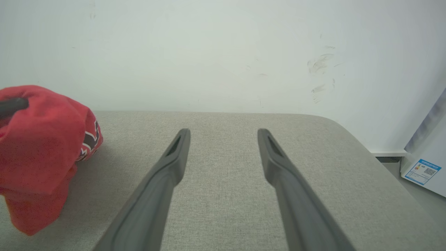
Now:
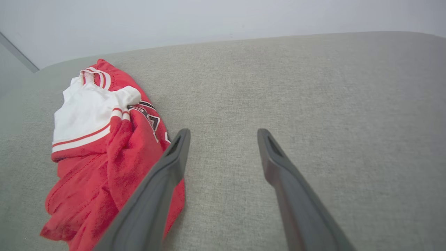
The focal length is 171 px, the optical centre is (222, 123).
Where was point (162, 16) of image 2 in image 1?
[130, 84]
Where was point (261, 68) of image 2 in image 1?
[204, 138]
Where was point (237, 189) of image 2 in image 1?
[171, 240]
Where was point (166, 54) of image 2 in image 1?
[128, 119]
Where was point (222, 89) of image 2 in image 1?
hidden
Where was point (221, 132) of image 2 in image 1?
hidden
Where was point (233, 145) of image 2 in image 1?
[173, 202]
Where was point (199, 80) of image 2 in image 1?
[153, 145]
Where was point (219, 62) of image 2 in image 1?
[172, 131]
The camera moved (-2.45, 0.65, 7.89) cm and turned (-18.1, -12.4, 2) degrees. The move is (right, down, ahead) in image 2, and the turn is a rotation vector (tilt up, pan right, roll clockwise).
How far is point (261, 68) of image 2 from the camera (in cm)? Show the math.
In image 1: (204, 138)
Lens distortion: small
Corrected for the turn = (204, 138) rotated by (18.1, 12.4, -2) degrees = (241, 83)
Parallax in x = 241 - 261 = -20 px
Pixels from centre = 241 - 222 = 19 px
Depth = (focal length · move right - pixels from centre · move ahead) / parallax = (171 · (-2.45) - 19 · 7.89) / (-20) = (-418.95 - 149.91) / (-20) = -568.86 / (-20) = 28.4 cm
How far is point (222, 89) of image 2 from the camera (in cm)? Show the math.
In image 1: hidden, so can't triangulate
Depth ≈ 25.7 cm
